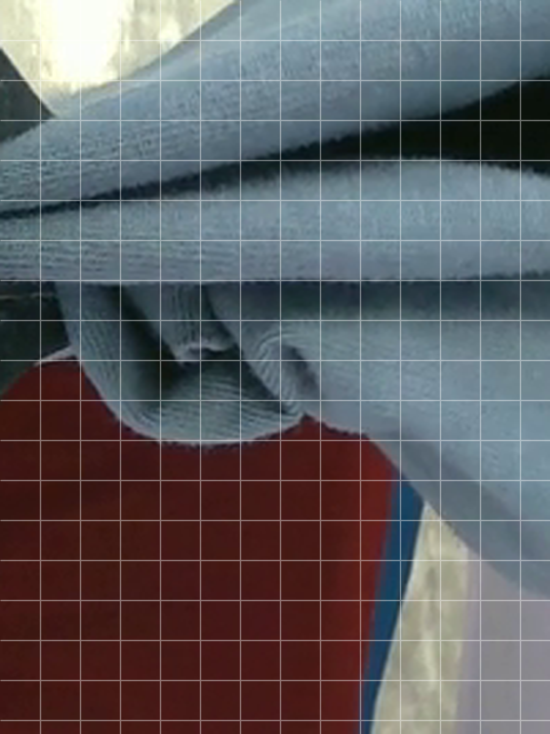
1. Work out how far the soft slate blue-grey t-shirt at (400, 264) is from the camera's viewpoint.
3.9 inches
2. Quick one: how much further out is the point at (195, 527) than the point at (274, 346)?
10.0 inches
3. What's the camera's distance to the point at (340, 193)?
3.8 inches
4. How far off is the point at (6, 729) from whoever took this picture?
14.2 inches
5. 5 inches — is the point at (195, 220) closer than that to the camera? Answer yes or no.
yes
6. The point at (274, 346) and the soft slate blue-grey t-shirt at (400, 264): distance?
0.7 inches
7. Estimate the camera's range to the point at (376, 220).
3.8 inches
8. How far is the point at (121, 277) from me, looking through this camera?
3.8 inches
